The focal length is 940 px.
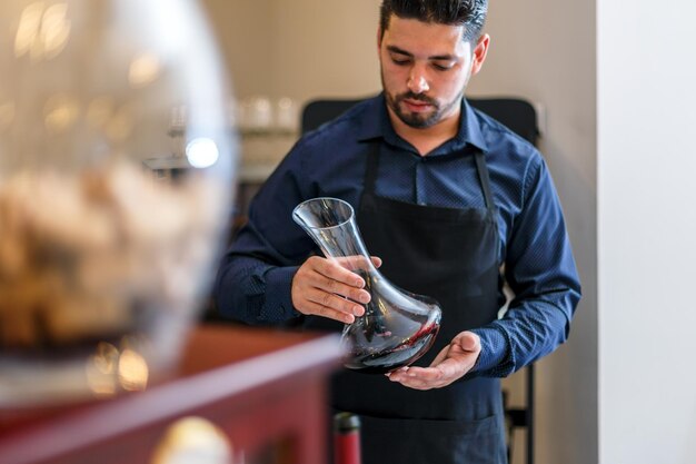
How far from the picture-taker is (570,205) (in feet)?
7.69

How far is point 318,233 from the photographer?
4.16 feet

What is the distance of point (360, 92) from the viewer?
3053 millimetres

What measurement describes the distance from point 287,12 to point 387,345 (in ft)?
8.32

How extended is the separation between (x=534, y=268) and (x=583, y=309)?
1.91ft

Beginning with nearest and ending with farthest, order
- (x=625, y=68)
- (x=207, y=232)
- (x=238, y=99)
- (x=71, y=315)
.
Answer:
(x=71, y=315) < (x=207, y=232) < (x=625, y=68) < (x=238, y=99)

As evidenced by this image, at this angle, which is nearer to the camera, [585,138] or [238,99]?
[585,138]

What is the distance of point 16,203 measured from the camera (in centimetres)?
36

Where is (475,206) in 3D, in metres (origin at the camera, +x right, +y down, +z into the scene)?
(0.24, -0.05, 1.76)

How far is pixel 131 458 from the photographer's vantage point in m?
0.32

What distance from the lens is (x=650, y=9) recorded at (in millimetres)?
2219

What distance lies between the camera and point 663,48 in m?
2.23

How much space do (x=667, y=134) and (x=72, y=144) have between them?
81.3 inches

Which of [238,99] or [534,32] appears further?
[238,99]

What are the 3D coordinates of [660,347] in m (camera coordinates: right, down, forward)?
(0.75, 0.28, 2.26)

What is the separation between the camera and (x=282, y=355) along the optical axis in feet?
1.28

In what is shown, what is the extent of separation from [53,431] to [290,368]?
4.6 inches

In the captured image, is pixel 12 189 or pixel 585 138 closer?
pixel 12 189

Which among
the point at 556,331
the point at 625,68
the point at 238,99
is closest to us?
the point at 556,331

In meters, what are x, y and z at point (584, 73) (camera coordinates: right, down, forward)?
(0.58, -0.39, 2.30)

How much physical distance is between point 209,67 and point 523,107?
1.88m

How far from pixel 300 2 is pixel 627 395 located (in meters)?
1.95

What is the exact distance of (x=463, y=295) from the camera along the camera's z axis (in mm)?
1733
